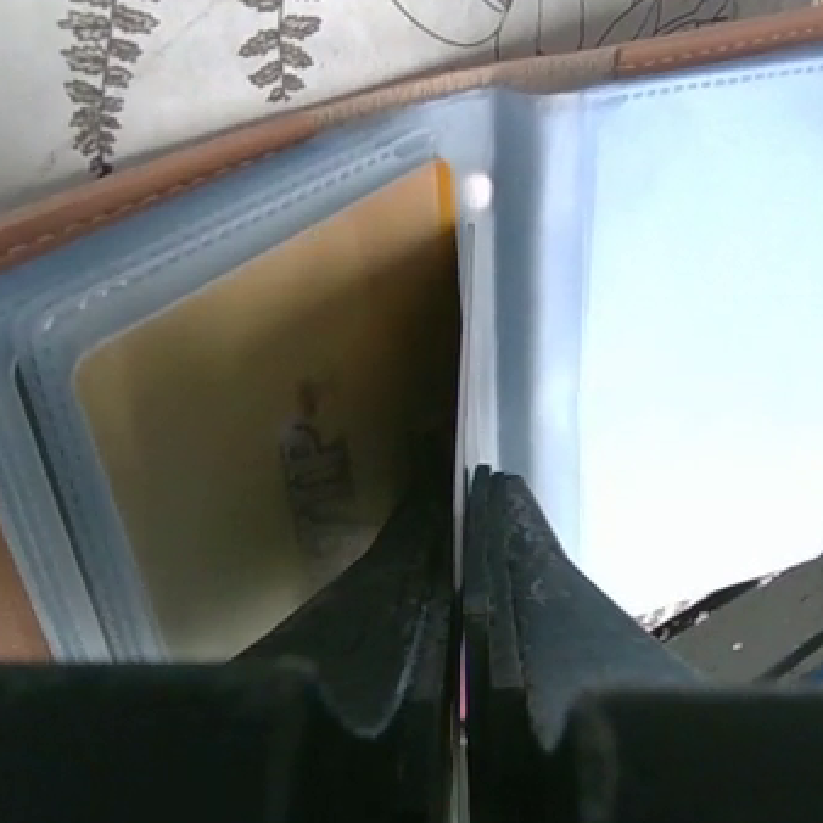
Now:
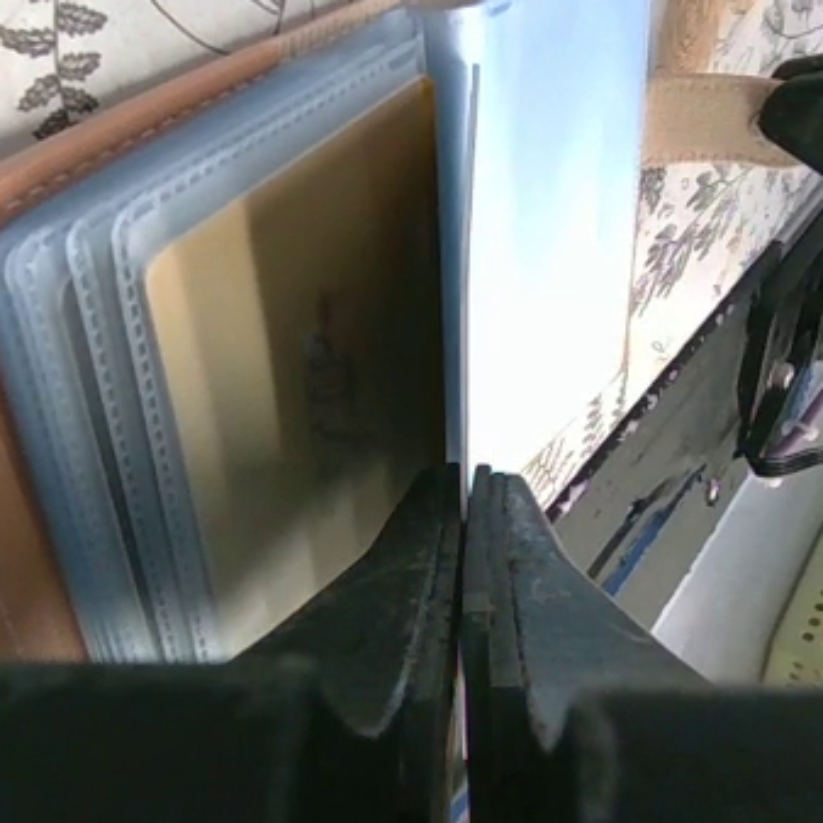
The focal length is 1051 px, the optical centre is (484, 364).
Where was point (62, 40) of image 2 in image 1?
[287, 1]
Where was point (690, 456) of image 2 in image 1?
out of view
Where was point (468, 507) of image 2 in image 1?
on the gripper
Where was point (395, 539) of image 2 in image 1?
on the gripper
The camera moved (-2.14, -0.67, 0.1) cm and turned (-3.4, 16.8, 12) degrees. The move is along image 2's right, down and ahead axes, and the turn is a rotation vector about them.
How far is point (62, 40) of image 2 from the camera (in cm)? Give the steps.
Same point in image 1: (287, 1)
Lens distortion: small
With the camera's turn undone = (287, 1) rotated by (3.4, -16.8, -12) degrees = (-162, -27)
Shift in x = -162 - 62 = -224 px
Pixels from centre = -162 - 484 = -646 px
Depth = (focal length * move right - pixels from centre * move ahead) / shift = (1051 * (-2.14) - (-646) * 0.1) / (-224) = (-2249.14 - (-64.6)) / (-224) = -2184.54 / (-224) = 9.8 cm
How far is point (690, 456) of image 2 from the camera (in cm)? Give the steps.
Same point in image 1: out of view, so can't triangulate
Depth by eye: about 37.2 cm
